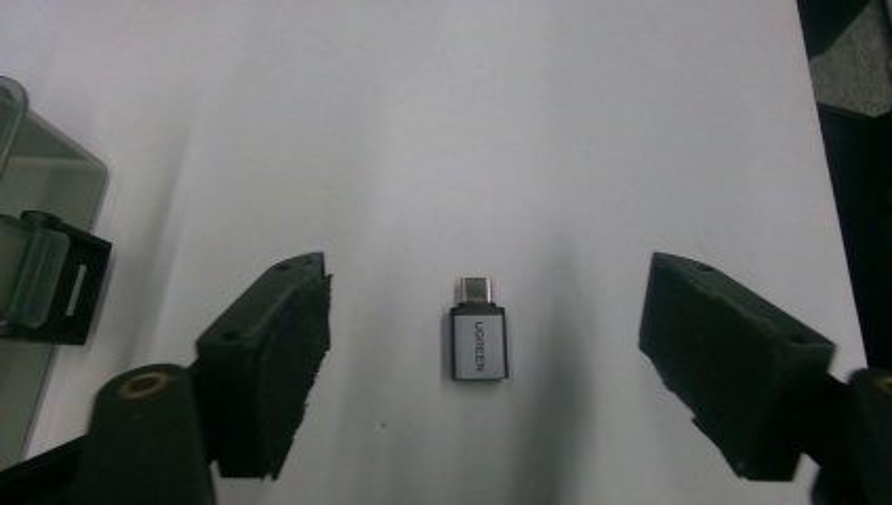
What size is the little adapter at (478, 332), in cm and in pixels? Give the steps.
True size ≈ 2.6 cm
Opposite edges: (477, 278), (480, 379)
Apparent size = √((480 - 477)² + (379 - 278)²) = 101 px
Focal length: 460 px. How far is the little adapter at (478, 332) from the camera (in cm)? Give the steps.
Depth = focal length · true size / apparent size = 460 · 2.6 / 101 = 11.8 cm
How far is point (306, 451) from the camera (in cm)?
11.4
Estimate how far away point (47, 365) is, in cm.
11.3
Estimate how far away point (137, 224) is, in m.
0.128
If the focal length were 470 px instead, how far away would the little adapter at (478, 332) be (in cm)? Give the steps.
Depth = focal length · true size / apparent size = 470 · 2.6 / 101 = 12.1 cm
